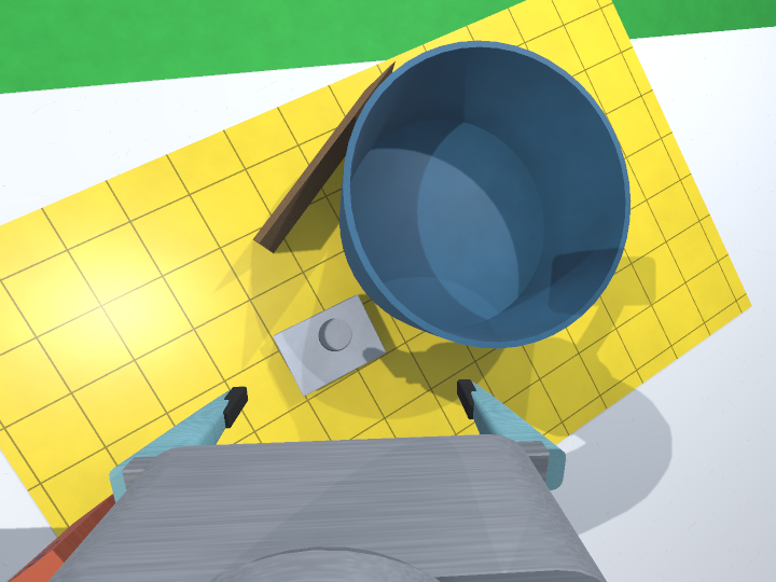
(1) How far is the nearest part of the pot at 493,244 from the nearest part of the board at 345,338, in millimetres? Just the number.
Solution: 6
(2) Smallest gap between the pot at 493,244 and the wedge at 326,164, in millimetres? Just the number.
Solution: 9
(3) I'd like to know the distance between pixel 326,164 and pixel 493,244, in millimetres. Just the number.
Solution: 154
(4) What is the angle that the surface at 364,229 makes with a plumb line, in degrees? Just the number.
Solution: 90
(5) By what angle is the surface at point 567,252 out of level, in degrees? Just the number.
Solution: 89
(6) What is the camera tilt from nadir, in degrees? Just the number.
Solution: 10
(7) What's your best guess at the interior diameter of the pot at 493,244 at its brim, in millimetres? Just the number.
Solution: 179
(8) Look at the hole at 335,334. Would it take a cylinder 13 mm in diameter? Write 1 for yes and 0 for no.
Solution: 1
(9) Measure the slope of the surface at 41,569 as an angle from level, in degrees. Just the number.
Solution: 0
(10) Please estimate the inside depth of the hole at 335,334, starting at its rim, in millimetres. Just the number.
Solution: 7
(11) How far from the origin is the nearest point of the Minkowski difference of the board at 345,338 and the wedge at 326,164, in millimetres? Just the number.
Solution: 57
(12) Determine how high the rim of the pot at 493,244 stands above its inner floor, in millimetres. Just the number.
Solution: 83
